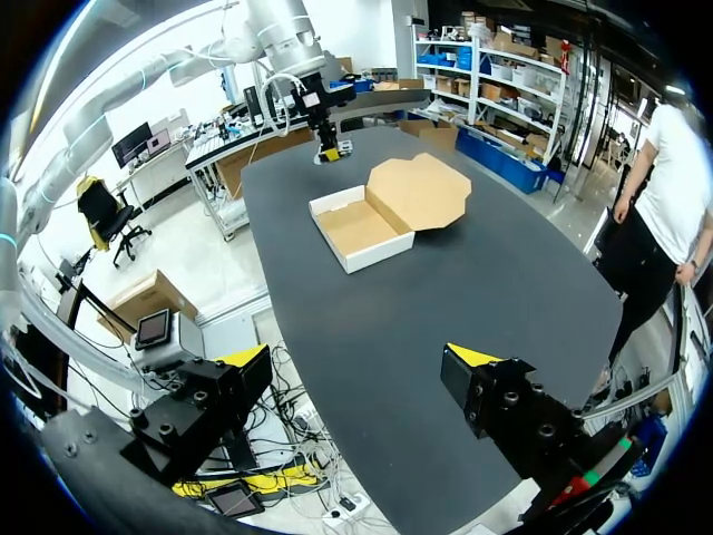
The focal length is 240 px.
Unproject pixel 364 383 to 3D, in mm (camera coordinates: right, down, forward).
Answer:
(8, 160, 297)

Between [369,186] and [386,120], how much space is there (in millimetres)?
2813

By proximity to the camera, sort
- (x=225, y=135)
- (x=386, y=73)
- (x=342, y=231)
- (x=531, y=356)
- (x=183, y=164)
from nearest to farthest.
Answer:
(x=531, y=356), (x=342, y=231), (x=225, y=135), (x=183, y=164), (x=386, y=73)

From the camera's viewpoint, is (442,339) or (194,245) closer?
(442,339)

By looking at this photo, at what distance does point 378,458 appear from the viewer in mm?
228

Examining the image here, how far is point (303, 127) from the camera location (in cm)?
151.3

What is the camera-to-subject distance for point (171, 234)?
1867 mm

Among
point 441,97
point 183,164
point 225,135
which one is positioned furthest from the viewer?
point 441,97

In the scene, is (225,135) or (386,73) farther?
(386,73)

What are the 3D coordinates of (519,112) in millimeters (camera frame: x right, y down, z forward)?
(1781, -1732, 1704)

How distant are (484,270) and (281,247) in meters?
0.412

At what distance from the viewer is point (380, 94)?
1752 mm

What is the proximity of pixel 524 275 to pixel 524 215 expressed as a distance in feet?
0.732

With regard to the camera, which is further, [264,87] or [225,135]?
[225,135]

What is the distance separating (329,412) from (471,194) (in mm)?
600

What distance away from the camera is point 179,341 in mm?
798

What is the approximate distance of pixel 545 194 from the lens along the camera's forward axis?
6.120ft

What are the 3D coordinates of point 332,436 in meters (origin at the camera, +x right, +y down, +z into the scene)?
(-0.035, 0.223, 0.253)

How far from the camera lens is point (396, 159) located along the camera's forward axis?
549mm

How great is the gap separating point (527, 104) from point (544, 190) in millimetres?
999

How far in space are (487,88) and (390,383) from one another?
10.461 ft

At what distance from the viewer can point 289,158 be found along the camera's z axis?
788 millimetres

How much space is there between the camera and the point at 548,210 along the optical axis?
5.577 ft
